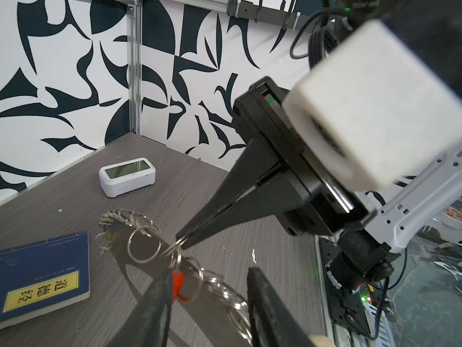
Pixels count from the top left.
How far is the blue book from the fingertips, broken down into sideways, up-down and forward-back? A rough figure will do. -> Looks like 32 cm to the left, 21 cm down and 14 cm forward.
How far is the yellow label located at (x=22, y=296) from the fingertips, broken down into sideways, up-down and forward-back? A rough figure will do. -> Looks like 28 cm to the left, 21 cm down and 13 cm forward.
